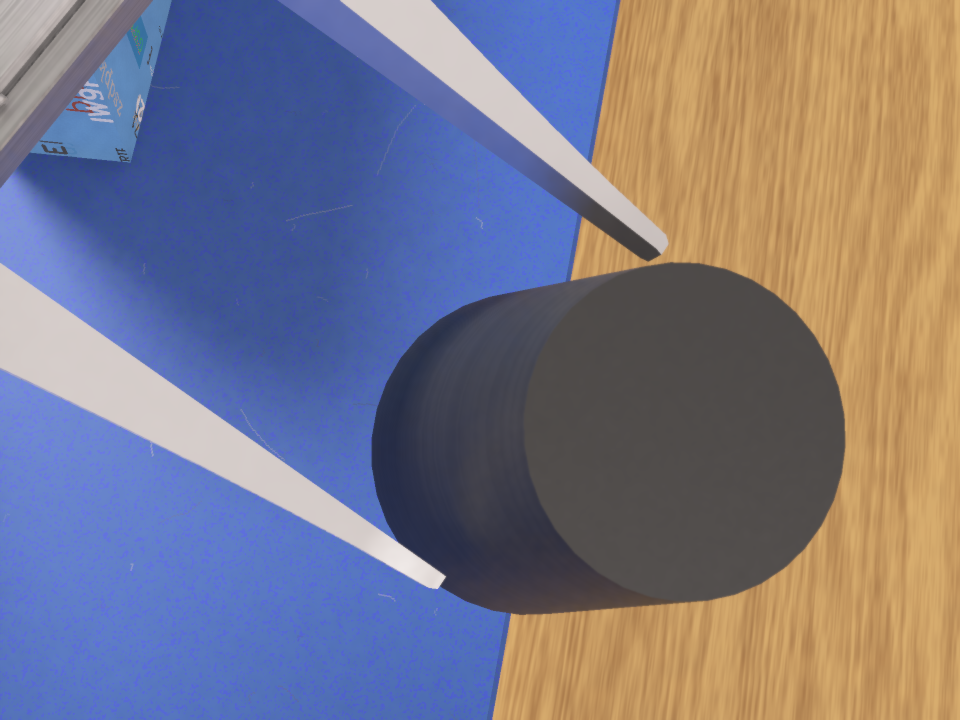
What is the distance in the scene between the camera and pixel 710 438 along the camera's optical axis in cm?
21.7

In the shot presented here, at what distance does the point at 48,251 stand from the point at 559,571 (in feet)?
1.22

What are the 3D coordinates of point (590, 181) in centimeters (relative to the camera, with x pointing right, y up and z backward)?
(2.4, 3.8, -27.0)

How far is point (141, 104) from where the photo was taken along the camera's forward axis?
0.56 meters

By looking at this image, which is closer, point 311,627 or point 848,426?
point 311,627

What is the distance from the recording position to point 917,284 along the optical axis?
5.288 feet

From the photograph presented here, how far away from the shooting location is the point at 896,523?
1482 millimetres

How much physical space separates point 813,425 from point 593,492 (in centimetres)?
4.2

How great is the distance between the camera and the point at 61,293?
524mm

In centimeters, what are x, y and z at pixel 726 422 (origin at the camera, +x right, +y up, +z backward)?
(4.2, -1.1, -21.8)

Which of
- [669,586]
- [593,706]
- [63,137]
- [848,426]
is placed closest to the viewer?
[669,586]

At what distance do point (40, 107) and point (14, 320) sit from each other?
0.04 meters

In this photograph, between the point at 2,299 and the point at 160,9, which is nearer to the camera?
the point at 2,299

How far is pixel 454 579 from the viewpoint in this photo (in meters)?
0.30

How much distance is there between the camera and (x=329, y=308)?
0.52 metres

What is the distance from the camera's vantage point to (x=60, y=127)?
530 millimetres

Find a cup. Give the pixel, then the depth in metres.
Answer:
(611, 442), 0.213 metres

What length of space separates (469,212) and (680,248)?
1116 millimetres
